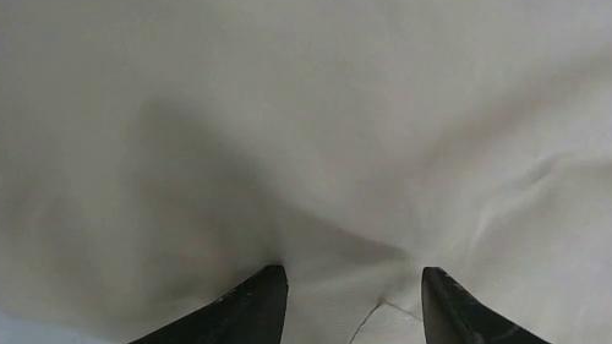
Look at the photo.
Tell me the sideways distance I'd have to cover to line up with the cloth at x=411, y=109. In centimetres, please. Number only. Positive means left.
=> -1.6
